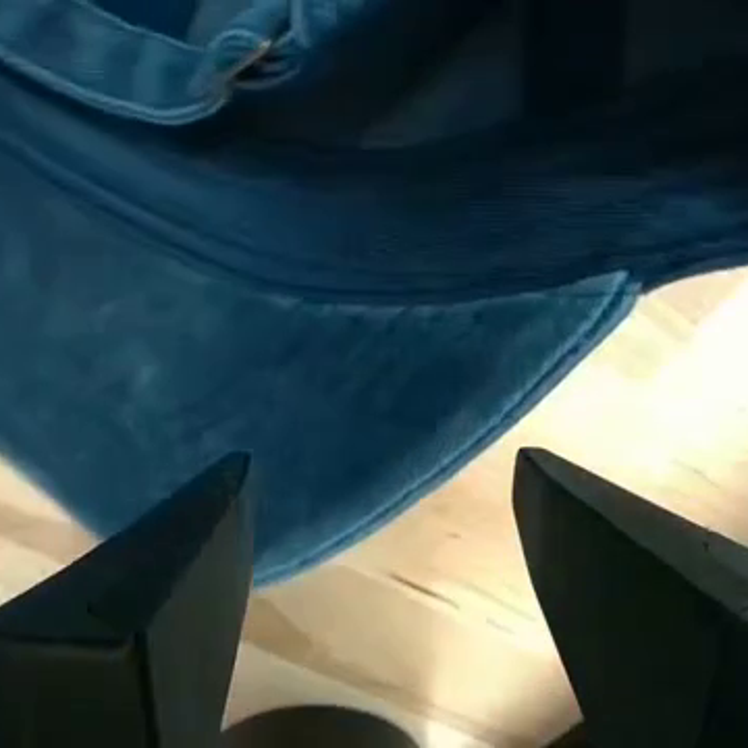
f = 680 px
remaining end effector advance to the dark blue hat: 6 cm
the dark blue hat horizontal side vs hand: left
